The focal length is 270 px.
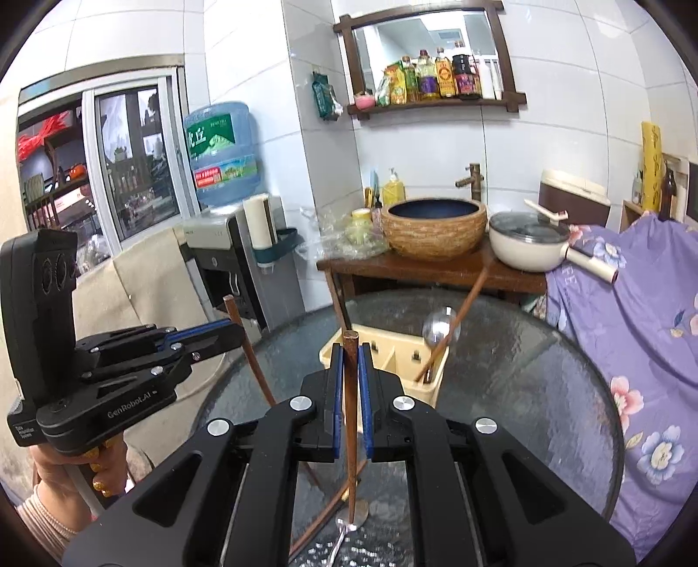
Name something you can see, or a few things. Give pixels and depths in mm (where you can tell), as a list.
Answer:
- beige divided utensil holder [393,353]: 335 mm
- steel ladle [441,327]: 301 mm
- metal spoon [362,512]

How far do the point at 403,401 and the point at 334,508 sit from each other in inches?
12.18

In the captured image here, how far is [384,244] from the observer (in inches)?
36.84

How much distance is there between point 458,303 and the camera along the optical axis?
24.60 inches

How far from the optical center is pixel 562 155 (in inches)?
29.29

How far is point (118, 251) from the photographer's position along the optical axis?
73.1cm

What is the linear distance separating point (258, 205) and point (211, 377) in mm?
878

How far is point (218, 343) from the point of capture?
0.148 m

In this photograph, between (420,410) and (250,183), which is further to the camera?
(250,183)

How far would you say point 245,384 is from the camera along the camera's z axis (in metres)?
0.487

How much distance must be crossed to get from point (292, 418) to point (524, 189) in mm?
1202

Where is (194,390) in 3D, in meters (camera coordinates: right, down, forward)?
(-0.730, 0.518, 1.041)

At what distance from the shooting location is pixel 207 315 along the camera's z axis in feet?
3.647

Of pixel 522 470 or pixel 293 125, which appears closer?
pixel 522 470

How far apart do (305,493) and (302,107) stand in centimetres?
105.8

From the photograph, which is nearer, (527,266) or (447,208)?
(527,266)

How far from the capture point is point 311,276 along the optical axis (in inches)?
44.54

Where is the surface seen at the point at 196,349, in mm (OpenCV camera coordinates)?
(-88, 40, 135)
